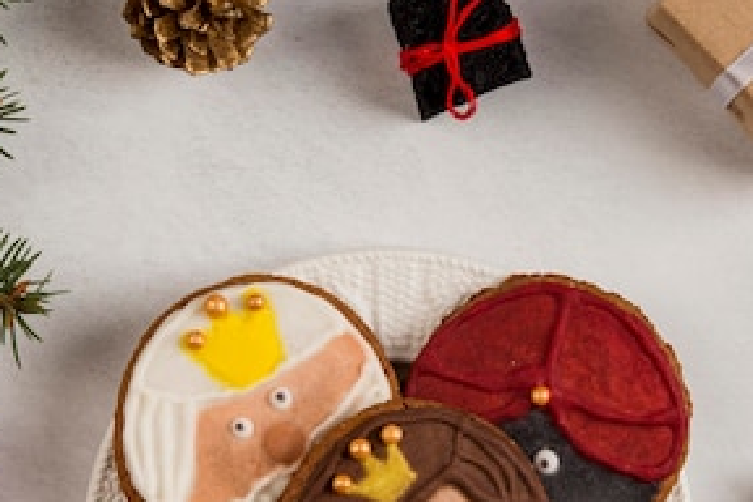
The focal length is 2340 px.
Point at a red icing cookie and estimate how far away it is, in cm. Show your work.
Location: (568, 398)
Edges: (471, 299), (665, 498)
Size in pixels = sqrt((665 - 471)**2 + (498 - 299)**2) = 278 px
Physical size ~ 8.7 cm
Distance from the camera = focal length * physical size / size in pixels = 2340 * 8.7 / 278 = 73.2 cm
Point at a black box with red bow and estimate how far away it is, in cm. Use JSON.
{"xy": [458, 40], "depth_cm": 75.3}
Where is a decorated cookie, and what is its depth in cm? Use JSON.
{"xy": [236, 411], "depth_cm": 72.9}
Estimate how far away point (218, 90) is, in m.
0.775
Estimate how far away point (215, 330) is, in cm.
73.2
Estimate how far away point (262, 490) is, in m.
0.728
